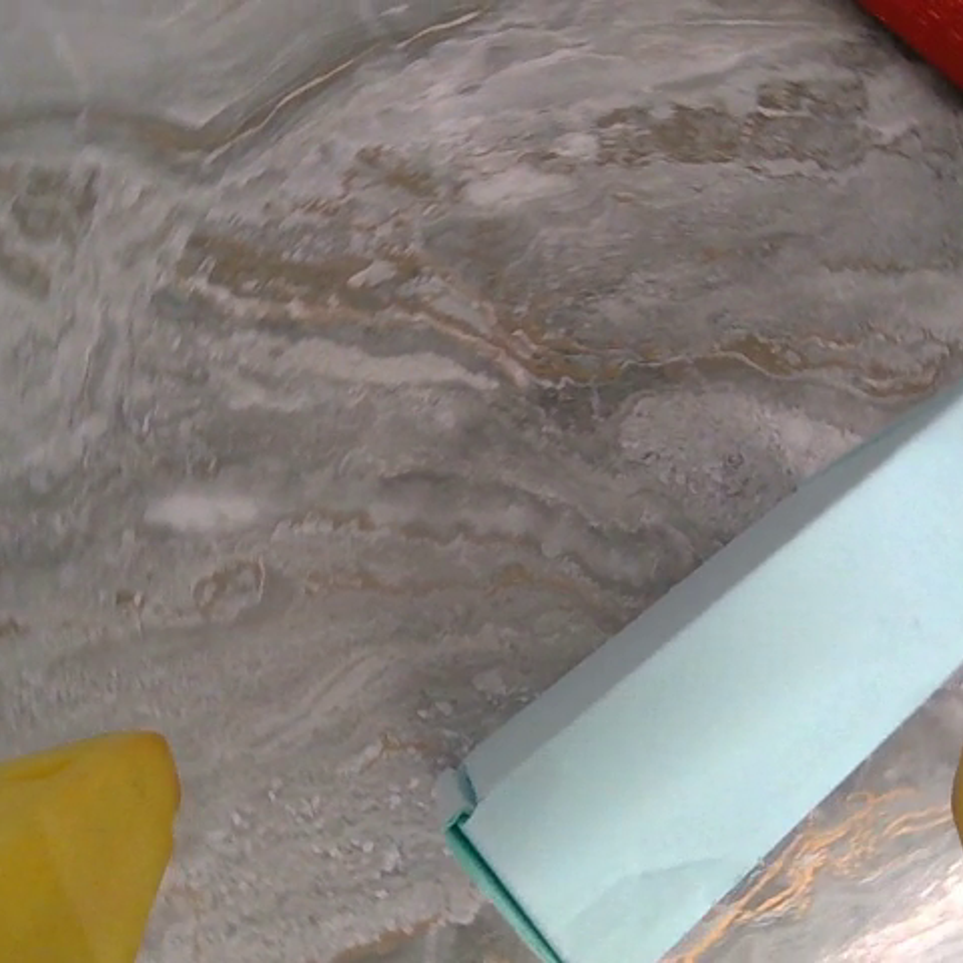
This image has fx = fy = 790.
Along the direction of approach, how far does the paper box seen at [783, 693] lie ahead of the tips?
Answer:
Approx. 4.9 cm.
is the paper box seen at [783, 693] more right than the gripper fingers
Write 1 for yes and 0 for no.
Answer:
1
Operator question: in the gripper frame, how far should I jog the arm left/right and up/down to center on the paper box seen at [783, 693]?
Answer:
Right by 4.2 cm and down by 2.9 cm.
